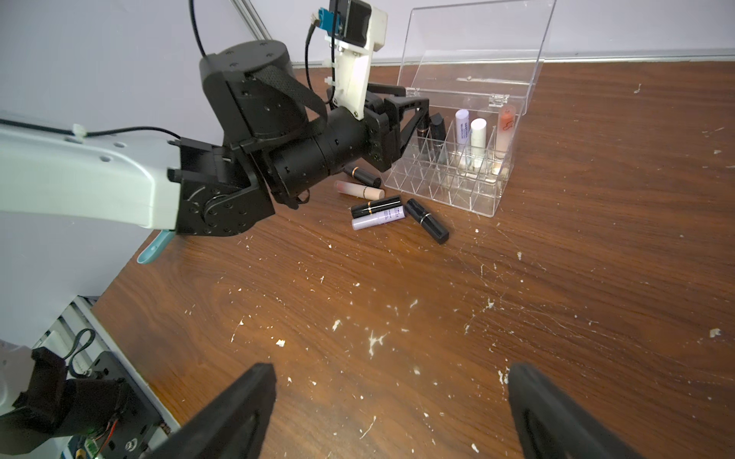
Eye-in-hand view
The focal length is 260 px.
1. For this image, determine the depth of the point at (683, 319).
24.7 centimetres
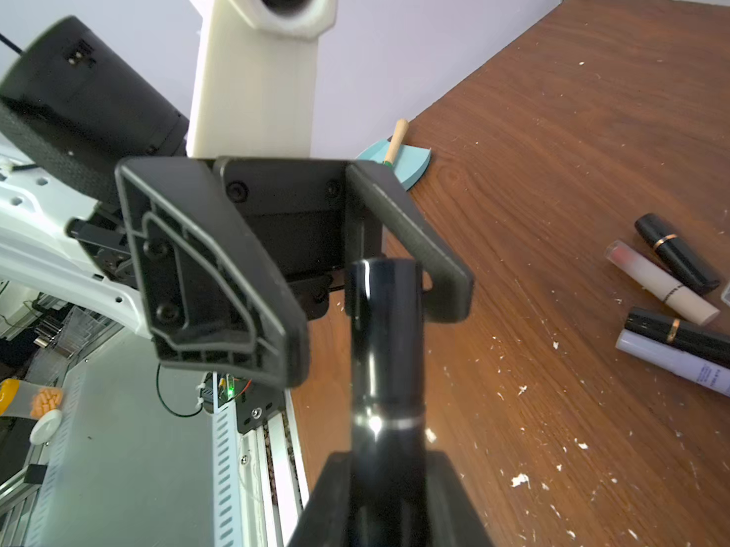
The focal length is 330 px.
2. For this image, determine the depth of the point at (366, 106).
62.3 centimetres
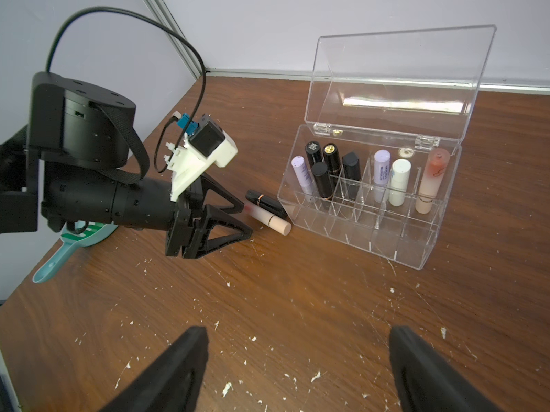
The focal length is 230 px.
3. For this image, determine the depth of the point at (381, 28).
37.5 centimetres
